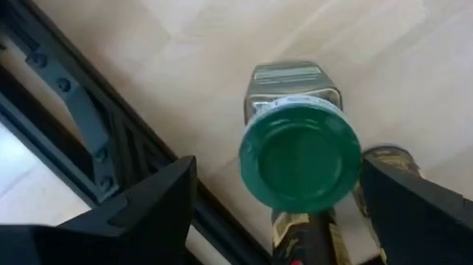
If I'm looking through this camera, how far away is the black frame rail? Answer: 18.6 cm
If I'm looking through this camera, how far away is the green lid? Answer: 10.9 cm
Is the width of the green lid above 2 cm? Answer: Yep
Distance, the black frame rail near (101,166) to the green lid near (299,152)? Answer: 13.1 cm
